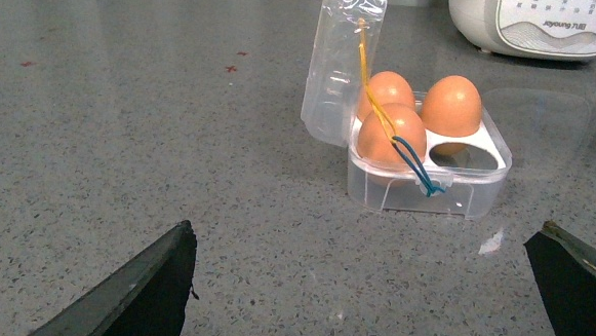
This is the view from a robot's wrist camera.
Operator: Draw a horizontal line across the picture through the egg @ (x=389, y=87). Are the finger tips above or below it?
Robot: below
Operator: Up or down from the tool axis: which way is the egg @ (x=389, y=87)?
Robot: down
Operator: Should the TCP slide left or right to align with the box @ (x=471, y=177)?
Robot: right
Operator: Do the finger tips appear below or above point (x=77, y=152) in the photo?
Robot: below
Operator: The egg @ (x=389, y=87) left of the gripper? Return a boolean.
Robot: false
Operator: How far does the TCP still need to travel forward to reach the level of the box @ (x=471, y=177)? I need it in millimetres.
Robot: 119mm
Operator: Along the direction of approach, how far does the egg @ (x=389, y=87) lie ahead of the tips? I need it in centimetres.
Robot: 17.8cm
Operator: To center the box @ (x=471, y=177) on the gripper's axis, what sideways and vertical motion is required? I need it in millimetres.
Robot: 76mm to the right / 62mm down
